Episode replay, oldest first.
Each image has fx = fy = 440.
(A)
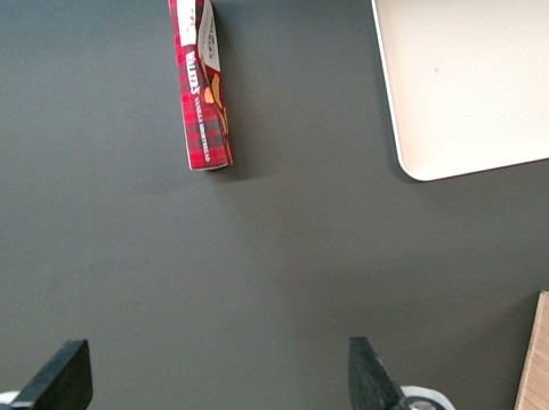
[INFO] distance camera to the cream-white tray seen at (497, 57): 57.0 cm
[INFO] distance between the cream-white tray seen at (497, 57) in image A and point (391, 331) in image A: 37.6 cm
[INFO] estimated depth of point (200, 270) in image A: 57.6 cm
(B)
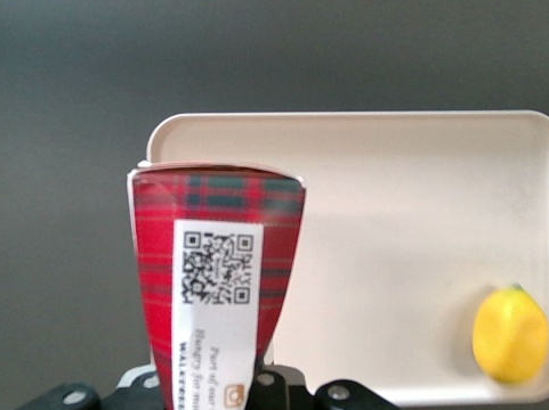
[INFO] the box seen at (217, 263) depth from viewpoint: 10.4 cm
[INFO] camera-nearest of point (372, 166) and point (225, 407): Point (225, 407)
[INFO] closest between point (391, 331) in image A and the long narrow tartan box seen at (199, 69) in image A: The long narrow tartan box seen at (199, 69) in image A
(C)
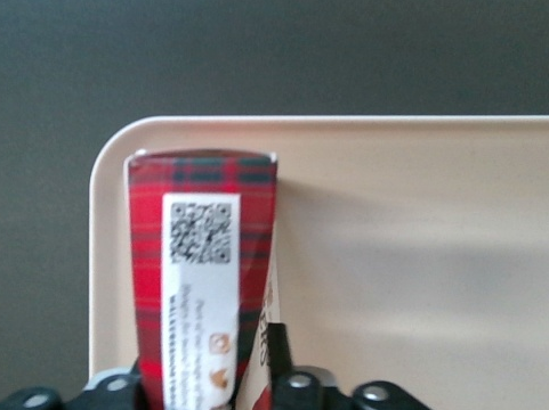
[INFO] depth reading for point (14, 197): 21.8 cm
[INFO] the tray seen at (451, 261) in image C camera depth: 21.9 cm
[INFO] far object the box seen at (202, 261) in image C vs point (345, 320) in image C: Point (345, 320) in image C
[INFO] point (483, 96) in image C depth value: 22.1 cm
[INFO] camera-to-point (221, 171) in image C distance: 11.4 cm
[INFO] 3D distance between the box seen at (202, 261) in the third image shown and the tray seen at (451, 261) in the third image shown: 15.0 cm
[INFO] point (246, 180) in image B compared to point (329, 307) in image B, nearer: Point (246, 180) in image B
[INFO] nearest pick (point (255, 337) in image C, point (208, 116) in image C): Point (255, 337) in image C
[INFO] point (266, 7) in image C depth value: 22.1 cm
